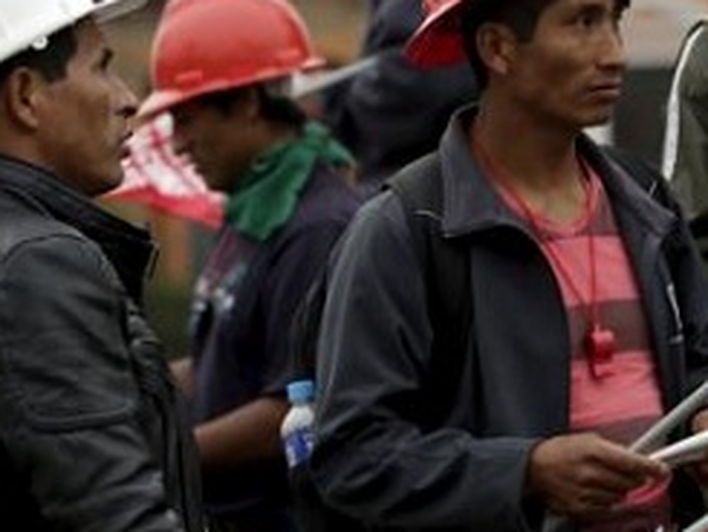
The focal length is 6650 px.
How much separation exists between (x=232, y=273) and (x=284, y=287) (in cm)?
23

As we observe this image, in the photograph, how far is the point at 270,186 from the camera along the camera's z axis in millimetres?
15030

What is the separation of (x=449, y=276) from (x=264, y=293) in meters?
3.91

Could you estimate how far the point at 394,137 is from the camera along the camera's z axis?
16.1 meters

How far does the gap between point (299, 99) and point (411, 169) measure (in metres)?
4.96

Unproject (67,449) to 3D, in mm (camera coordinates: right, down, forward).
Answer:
(-415, 266, 9680)

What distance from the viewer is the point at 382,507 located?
1083 centimetres

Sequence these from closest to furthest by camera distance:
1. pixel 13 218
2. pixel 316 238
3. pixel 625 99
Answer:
pixel 13 218 < pixel 316 238 < pixel 625 99

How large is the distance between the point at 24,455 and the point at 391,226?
4.59 feet

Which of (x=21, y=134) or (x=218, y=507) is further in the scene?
(x=218, y=507)

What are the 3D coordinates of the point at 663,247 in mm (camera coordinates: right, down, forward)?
(523, -32, 11244)

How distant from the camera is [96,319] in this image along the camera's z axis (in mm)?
9852

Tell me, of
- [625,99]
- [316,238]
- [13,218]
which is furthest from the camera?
[625,99]

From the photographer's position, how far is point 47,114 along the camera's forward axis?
1030 centimetres

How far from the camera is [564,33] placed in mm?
11115

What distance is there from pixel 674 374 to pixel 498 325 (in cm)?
42

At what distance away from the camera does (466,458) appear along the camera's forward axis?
10694 millimetres

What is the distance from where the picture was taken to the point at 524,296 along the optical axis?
35.8 feet

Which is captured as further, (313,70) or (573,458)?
(313,70)

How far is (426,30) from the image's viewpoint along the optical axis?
11.3m

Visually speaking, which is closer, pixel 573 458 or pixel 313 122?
pixel 573 458

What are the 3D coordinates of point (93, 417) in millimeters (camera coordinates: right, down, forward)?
(-379, 221, 9728)

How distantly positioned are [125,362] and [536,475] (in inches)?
37.2
